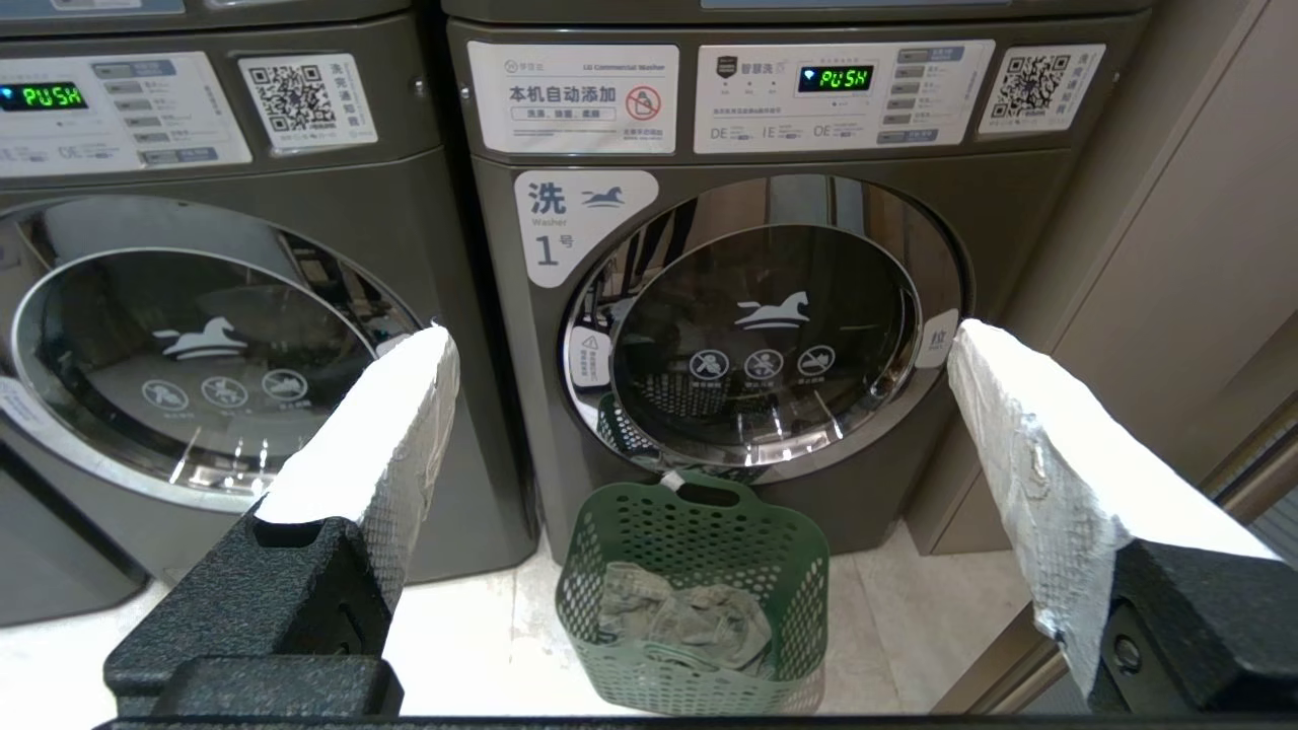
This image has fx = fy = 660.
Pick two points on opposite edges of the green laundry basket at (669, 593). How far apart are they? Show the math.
Real span ~ 40.6 cm
Opposite edges: (557, 592), (826, 596)
Span in pixels = sqrt((826 - 557)**2 + (596 - 592)**2) = 269 px
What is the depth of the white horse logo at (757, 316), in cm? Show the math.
Real span ~ 8.3 cm
Opposite edges: (735, 320), (798, 309)
Span in pixels = sqrt((798 - 735)**2 + (320 - 309)**2) = 64 px
Distance from the camera = focal length * real span / span in pixels = 660 * 8.3 / 64 = 85.6 cm
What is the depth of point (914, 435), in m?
1.050
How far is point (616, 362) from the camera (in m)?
0.872
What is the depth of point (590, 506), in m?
1.063
